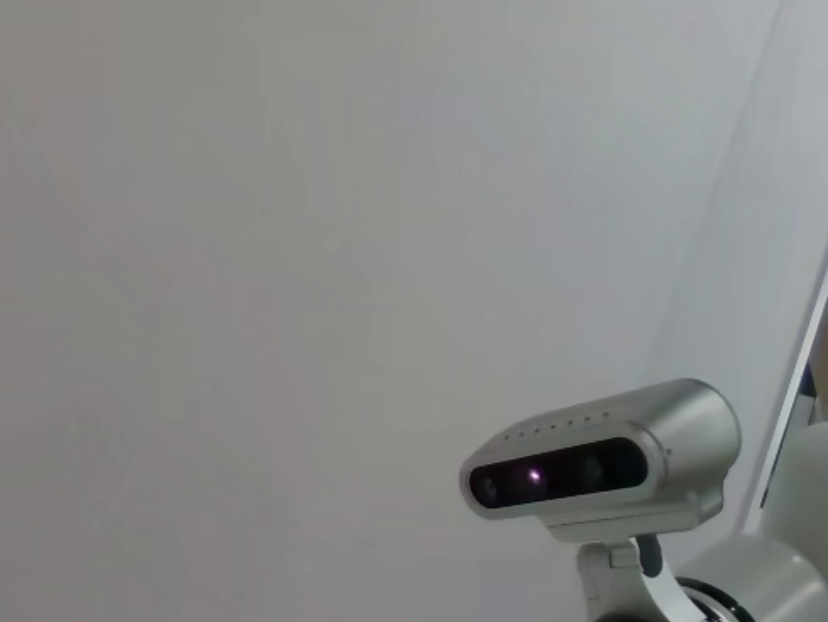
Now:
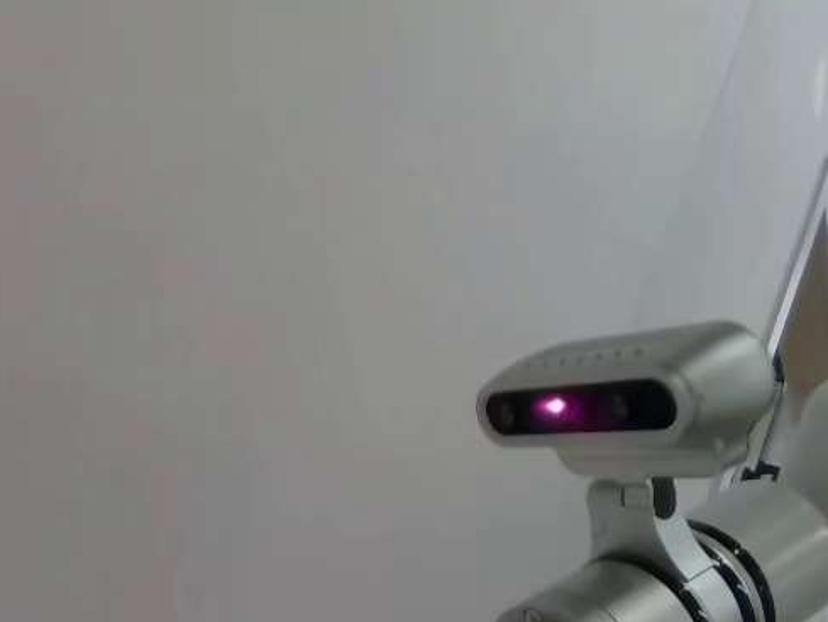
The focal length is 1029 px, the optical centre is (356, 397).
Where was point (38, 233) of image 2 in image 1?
[83, 271]
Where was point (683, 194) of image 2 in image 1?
[706, 212]
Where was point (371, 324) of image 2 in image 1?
[400, 348]
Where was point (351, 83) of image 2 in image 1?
[377, 119]
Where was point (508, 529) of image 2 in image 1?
[540, 546]
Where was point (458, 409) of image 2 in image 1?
[487, 429]
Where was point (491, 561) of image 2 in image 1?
[524, 578]
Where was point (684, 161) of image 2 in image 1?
[707, 181]
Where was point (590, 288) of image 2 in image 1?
[615, 308]
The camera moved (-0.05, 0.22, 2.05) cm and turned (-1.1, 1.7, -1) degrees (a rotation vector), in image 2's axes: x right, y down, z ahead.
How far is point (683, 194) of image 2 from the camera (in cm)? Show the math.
Same point in image 1: (706, 212)
Lens distortion: small
Without the rotation = (706, 212) rotated by (1.1, -1.7, 1) degrees = (677, 199)
Disparity in x = 677 − 683 = -6 px, too small to triangulate
Depth by eye ≈ 100.1 cm
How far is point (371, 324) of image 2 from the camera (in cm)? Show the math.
Same point in image 1: (400, 348)
Lens distortion: small
Without the rotation = (400, 348) rotated by (1.1, -1.7, 1) degrees = (370, 329)
Disparity in y = 329 − 324 = 5 px, too small to triangulate
Depth by eye ≈ 65.2 cm
